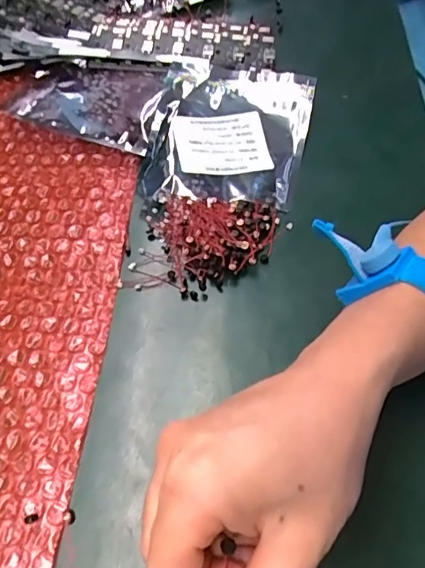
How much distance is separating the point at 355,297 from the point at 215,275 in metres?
0.088

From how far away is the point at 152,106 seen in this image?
1.103 feet

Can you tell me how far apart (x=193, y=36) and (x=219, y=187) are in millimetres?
145

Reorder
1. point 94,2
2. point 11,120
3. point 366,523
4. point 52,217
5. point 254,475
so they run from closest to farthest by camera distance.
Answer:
1. point 254,475
2. point 366,523
3. point 52,217
4. point 11,120
5. point 94,2

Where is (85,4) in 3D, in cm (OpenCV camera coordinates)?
(-10.6, -23.4, 42.6)

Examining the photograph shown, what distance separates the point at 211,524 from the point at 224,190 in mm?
212

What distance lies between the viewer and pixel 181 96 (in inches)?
13.56

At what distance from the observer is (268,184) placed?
12.39 inches

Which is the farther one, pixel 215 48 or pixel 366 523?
pixel 215 48

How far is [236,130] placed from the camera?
0.333 m

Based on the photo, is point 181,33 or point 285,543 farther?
point 181,33

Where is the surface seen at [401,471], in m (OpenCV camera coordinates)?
(0.083, 0.082, 0.219)

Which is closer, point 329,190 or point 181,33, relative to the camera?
point 329,190

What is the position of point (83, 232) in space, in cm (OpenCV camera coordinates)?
(-7.8, -3.1, 30.3)

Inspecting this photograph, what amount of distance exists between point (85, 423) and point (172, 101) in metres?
0.216

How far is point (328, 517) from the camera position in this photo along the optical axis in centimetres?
14.5

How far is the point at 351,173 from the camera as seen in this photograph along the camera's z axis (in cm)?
32.1

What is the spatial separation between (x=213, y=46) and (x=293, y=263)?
0.612 feet

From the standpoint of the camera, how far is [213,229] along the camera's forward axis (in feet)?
0.955

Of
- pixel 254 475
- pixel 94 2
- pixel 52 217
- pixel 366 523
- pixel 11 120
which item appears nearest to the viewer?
pixel 254 475

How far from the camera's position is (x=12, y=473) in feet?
0.767

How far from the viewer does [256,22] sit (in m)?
0.403

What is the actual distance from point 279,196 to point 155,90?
0.117 m
